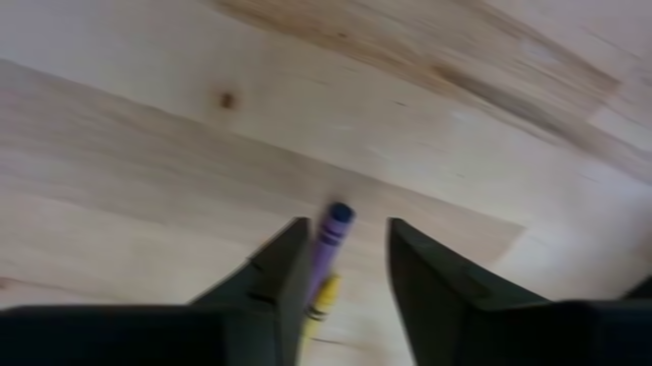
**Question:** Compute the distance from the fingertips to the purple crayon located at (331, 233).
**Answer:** 0.5 inches

